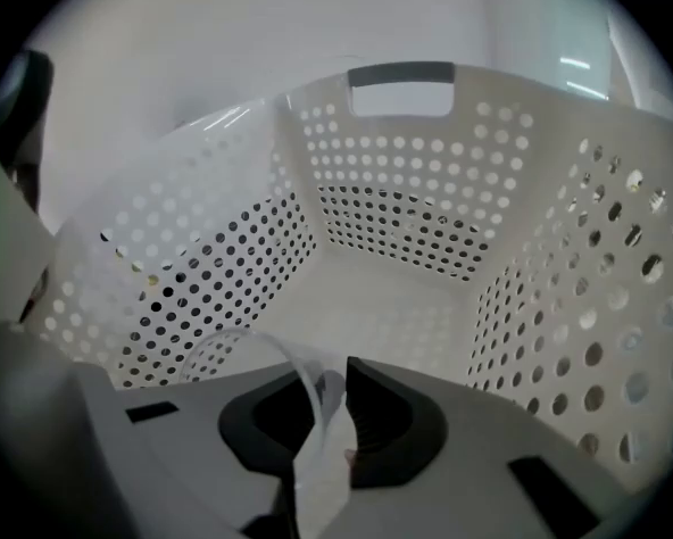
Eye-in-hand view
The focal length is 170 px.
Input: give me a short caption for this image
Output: a gripper holds a translucent object over an empty, hole-patterned plastic basket.
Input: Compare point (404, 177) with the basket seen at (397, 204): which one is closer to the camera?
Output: Point (404, 177).
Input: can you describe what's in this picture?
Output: a pale plastic laundry-style basket with rows of round holes fills most of the view, and it looks empty inside. in front of it, a grey and black gripper is holding something clear or whitish with a curved rim. the background is a plain pale wall, with some shiny reflections at the upper right.
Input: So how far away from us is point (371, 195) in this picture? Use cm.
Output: 17.0 cm.
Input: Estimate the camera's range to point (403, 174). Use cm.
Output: 13.7 cm.
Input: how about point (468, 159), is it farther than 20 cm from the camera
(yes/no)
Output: No.
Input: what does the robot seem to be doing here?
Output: it looks like it's holding a see-through item over the basket, maybe to drop it in.
